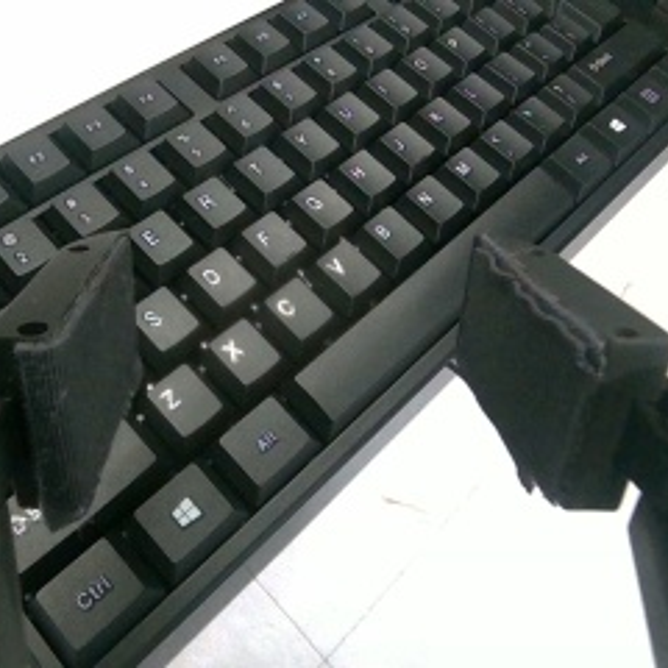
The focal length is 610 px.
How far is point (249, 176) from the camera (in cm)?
16.9
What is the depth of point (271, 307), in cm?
15.2
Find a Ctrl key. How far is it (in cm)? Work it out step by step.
Pixel: (96, 599)
Edges: (61, 572), (121, 635)
Size in pixels = √((121 − 61)² + (635 − 572)²) = 87 px
Actual size ≈ 1.7 cm
Depth = focal length × actual size / size in pixels = 610 × 1.7 / 87 = 11.9 cm
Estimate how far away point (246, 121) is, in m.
0.18
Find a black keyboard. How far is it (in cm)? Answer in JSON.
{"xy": [368, 132], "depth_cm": 18.5}
